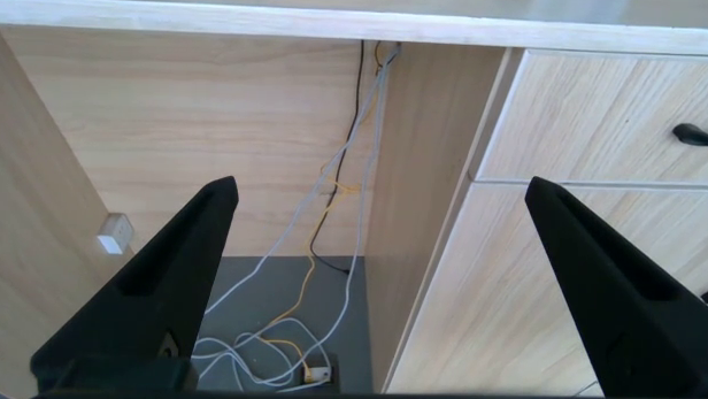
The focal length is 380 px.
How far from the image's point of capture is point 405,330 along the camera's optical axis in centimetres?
63.1

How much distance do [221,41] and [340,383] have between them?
86.9 cm

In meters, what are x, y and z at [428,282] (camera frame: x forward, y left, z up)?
(0.508, -0.100, -0.113)

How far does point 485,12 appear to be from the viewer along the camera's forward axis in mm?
263

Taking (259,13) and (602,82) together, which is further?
(602,82)

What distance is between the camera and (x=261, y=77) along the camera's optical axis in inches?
31.42

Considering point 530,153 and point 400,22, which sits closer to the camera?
point 400,22

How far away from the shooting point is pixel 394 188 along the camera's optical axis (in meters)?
0.72

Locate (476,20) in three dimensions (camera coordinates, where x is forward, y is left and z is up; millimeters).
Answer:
(258, -83, 121)

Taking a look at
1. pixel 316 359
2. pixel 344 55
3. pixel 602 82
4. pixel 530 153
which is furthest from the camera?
pixel 316 359

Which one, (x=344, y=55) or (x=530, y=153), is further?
(x=344, y=55)

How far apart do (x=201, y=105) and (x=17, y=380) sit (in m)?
0.70

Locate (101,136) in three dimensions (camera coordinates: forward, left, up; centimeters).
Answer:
(89.6, 59.0, 14.7)

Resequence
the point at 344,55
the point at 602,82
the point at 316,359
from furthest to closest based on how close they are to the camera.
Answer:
the point at 316,359
the point at 344,55
the point at 602,82

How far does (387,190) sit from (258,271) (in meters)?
0.58

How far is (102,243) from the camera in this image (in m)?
1.04

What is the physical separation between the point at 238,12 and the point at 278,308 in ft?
3.23

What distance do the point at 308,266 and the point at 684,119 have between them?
3.322 ft

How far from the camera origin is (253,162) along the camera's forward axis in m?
0.96

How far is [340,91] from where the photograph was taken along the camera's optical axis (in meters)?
0.82

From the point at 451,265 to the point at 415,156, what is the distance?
182 millimetres

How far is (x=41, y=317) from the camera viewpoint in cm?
85.2

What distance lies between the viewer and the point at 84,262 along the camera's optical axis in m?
0.98
